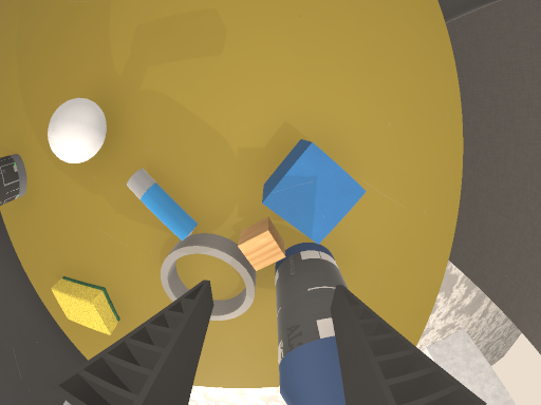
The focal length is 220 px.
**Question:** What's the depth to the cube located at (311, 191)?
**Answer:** About 13.6 cm.

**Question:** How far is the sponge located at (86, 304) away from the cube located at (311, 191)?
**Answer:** About 29.7 cm.

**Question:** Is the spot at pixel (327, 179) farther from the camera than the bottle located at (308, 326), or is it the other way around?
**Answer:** The spot at pixel (327, 179).

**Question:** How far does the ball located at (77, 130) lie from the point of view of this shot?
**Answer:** About 11.8 cm.

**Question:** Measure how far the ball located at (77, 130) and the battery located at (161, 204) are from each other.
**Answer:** About 9.4 cm.

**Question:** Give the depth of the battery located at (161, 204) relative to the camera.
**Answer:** About 16.8 cm.

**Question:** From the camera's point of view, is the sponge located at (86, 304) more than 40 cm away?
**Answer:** No.

